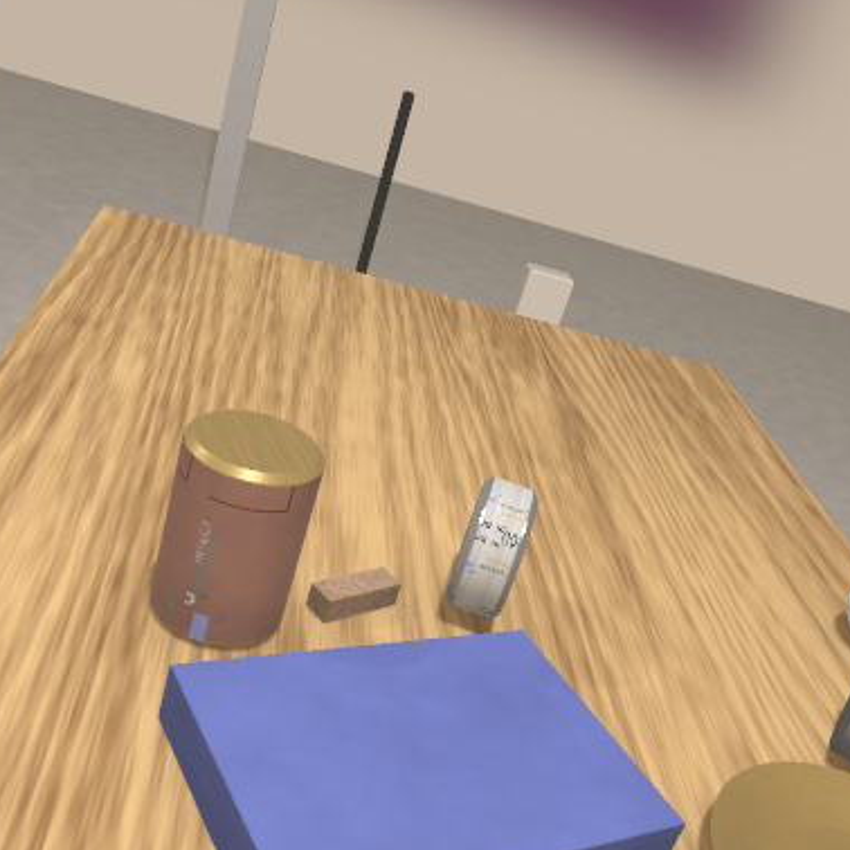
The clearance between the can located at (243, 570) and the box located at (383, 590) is 0.7in.
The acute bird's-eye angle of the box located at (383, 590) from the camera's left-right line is 41 deg.
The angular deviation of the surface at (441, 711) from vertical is 90 deg.
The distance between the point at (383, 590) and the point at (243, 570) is 4.6in.
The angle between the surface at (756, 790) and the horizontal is 26 deg.
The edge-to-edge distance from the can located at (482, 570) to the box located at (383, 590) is 1.1in.
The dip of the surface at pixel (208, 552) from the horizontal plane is 90 deg.
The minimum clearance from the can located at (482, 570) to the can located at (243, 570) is 3.8in.
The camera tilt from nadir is 66 deg.
